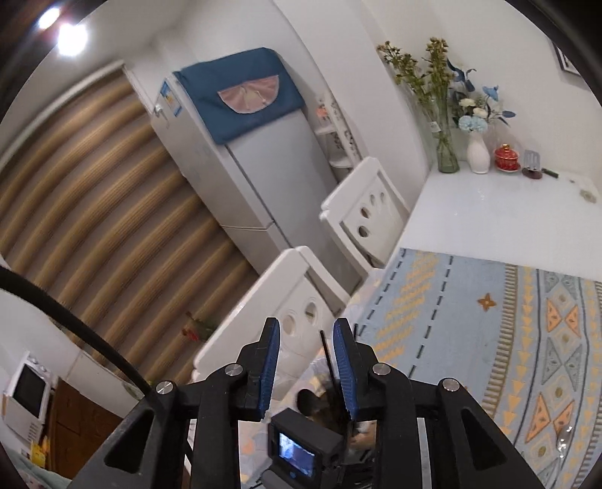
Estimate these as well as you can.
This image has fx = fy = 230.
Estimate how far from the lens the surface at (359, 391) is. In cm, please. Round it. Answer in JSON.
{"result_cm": 7}
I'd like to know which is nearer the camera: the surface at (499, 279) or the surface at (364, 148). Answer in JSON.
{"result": "surface at (499, 279)"}
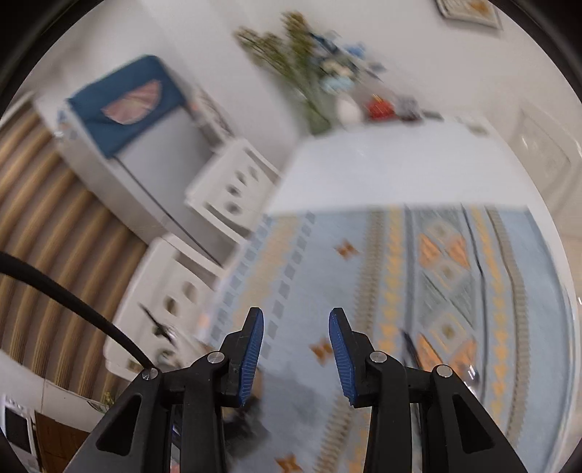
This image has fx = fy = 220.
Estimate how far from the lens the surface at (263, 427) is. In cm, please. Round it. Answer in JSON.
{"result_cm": 29}
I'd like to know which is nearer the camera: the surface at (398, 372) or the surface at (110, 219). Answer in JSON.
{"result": "surface at (398, 372)"}
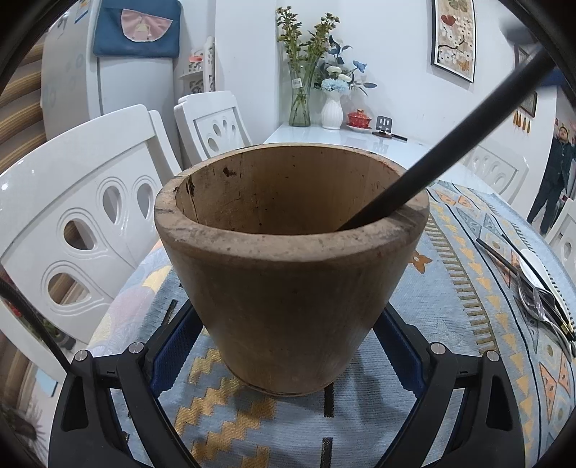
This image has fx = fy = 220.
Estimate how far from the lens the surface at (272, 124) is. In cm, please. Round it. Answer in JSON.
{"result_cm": 81}
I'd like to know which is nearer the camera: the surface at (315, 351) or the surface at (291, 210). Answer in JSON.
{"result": "surface at (315, 351)"}
